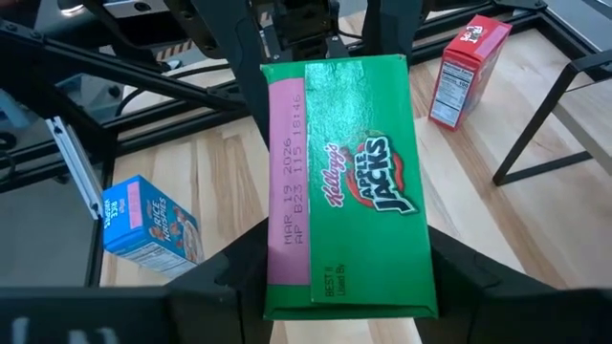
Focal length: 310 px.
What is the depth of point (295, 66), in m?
0.092
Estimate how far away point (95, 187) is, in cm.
45.7
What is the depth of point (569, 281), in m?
0.315
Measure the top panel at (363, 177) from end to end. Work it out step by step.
Physical span ≈ 6.6 cm
Endpoints: (354, 59), (373, 303)
Span in the image = sqrt((373 - 354)^2 + (303 - 59)^2) = 245 px
